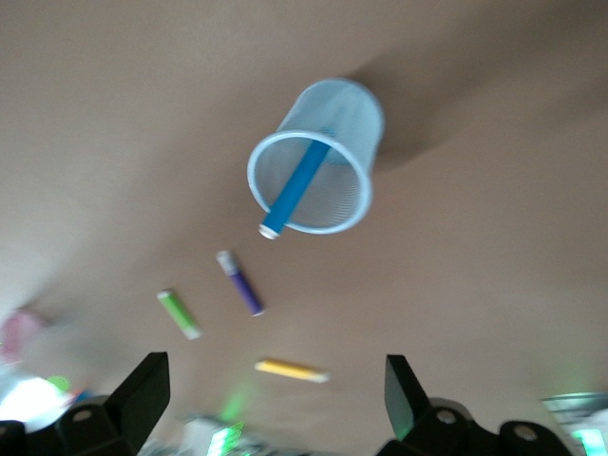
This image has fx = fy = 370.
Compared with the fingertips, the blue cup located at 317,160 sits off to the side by 2.1 centimetres to the right.
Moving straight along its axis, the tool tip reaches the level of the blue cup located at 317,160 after 13.4 centimetres.
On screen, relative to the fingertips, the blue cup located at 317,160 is higher.
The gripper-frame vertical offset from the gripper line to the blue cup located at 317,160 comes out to 9.9 centimetres up.
